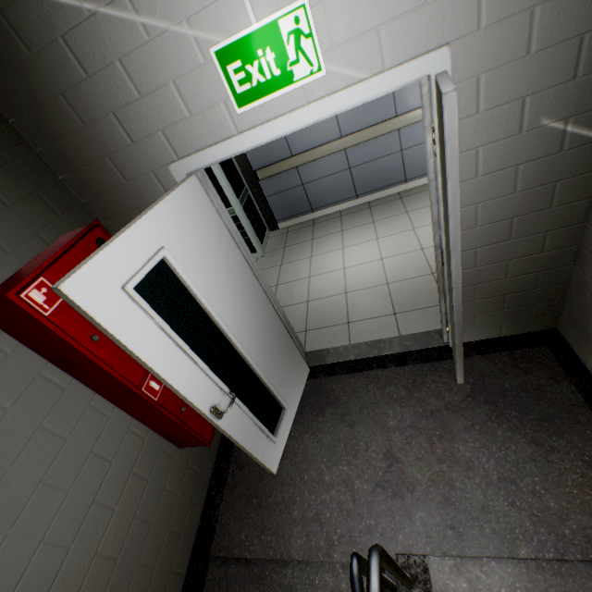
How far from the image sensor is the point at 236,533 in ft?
7.19

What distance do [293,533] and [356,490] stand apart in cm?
52

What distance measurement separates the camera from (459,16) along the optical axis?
1254mm

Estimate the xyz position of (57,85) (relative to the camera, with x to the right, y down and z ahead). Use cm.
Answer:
(-124, -109, 154)

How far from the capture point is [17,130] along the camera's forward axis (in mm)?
1702

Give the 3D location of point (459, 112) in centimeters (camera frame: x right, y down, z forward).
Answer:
(82, -92, 148)

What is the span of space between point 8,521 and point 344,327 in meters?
2.73

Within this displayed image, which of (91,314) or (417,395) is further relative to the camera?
(417,395)

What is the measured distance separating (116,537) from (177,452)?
24.0 inches

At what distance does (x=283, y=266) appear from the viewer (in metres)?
4.62

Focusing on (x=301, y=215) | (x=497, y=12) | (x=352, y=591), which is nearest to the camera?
(x=352, y=591)

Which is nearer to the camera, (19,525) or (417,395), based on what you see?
(19,525)

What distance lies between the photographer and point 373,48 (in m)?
1.34

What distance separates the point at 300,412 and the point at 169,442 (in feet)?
3.62

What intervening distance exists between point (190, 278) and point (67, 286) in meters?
0.61

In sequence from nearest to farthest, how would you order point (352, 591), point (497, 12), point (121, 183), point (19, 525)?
1. point (352, 591)
2. point (497, 12)
3. point (19, 525)
4. point (121, 183)

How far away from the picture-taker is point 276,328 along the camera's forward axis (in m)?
2.47

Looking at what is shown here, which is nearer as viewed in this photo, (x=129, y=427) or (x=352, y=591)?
(x=352, y=591)

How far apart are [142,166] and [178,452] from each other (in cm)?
207

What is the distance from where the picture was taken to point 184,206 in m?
1.67

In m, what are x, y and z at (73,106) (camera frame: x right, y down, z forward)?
(-1.20, -1.02, 1.60)

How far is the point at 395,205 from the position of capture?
4.72m

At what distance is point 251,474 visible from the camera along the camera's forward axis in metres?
2.46
